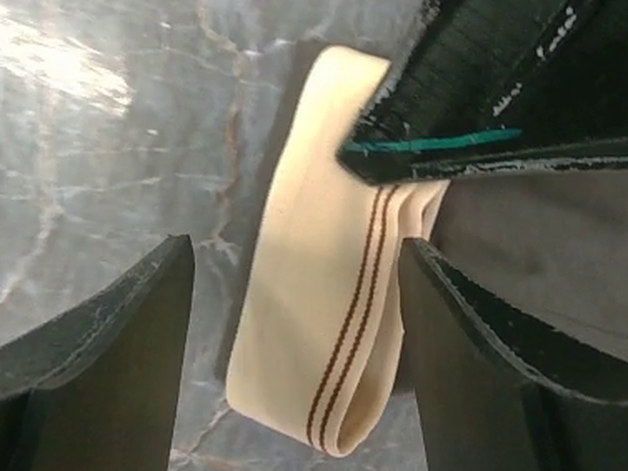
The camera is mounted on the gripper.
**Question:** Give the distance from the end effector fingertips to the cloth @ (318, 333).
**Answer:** Distance is 0.027 meters.

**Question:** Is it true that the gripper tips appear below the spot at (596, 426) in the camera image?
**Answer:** No.

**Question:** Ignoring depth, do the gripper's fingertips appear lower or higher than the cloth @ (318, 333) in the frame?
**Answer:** The gripper's fingertips are higher in the frame.

